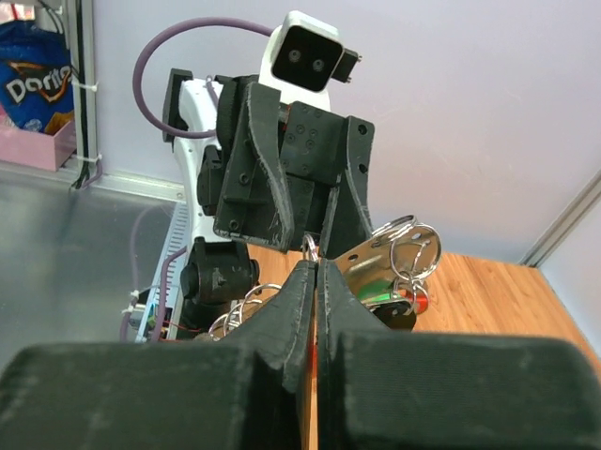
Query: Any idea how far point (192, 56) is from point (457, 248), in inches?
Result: 27.9 in
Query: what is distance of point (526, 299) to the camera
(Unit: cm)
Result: 84.1 cm
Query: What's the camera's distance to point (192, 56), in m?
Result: 0.648 m
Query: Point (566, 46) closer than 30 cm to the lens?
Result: Nope
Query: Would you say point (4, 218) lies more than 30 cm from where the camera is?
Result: Yep
